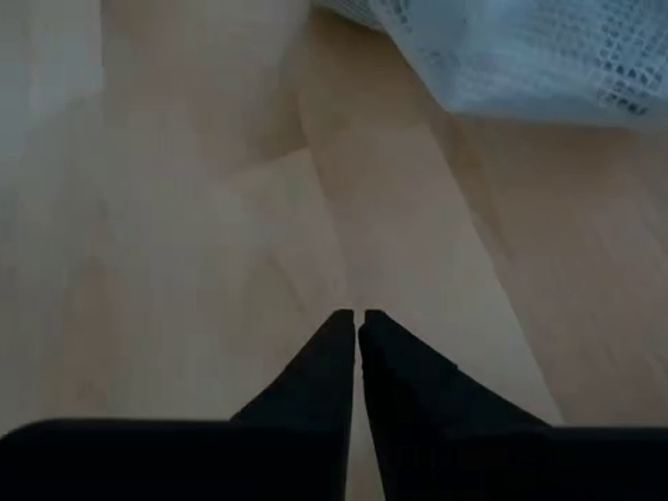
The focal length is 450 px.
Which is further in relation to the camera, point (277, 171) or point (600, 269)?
point (277, 171)

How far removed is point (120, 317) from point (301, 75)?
116 mm

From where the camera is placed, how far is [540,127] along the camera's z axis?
0.149 m

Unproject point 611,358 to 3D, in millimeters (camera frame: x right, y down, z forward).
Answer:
(71, 28, 119)

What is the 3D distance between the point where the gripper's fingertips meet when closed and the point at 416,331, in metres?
0.031

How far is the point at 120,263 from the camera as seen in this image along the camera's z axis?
166 millimetres

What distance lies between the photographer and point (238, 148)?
0.174m

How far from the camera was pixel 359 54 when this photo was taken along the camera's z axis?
0.177 m

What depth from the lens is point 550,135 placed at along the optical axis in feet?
0.482

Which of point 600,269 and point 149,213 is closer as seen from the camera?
point 600,269

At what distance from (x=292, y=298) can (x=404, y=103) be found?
8.1 cm

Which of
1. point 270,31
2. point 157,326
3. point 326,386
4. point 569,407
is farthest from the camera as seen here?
point 270,31

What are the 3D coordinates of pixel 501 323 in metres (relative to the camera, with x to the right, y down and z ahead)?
(0.047, 0.021, 0.129)

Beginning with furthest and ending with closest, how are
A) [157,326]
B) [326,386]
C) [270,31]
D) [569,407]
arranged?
[270,31], [157,326], [569,407], [326,386]

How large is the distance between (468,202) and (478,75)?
3.9 centimetres

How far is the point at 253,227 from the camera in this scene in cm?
15.9

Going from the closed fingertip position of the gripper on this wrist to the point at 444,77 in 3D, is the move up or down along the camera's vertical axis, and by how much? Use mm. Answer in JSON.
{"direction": "up", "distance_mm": 66}

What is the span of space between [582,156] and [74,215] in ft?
0.618

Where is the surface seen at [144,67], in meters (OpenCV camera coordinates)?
(-0.088, -0.085, 0.205)

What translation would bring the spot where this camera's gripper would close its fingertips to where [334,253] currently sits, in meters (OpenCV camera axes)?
(-0.005, -0.018, 0.039)

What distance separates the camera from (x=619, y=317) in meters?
0.122

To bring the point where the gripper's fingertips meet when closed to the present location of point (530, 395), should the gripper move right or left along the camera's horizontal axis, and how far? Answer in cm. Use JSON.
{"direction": "right", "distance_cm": 4.6}

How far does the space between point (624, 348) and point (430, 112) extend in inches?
3.70

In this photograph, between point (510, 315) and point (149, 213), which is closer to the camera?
point (510, 315)

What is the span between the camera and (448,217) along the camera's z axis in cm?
14.4

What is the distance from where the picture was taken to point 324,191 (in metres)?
0.158

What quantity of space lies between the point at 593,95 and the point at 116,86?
0.631 feet
